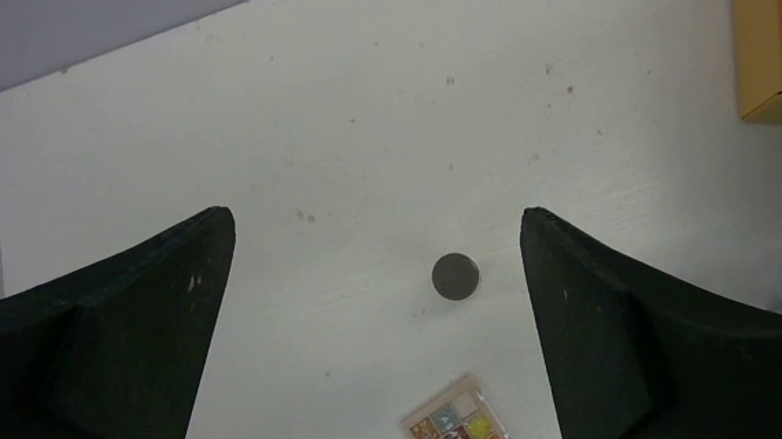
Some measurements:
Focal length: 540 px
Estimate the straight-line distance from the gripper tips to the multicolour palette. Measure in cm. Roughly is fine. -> 34cm
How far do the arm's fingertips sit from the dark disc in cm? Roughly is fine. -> 20cm
